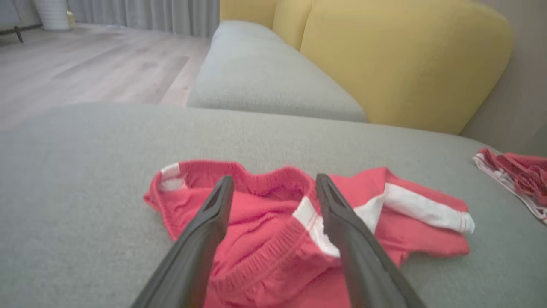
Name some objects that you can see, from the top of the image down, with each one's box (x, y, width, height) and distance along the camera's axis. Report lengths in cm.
1. gray curtain: [68, 0, 151, 37]; 303.0 cm
2. yellow and gray sofa: [188, 0, 325, 134]; 54.3 cm
3. red and white shirt: [144, 161, 331, 147]; 13.7 cm

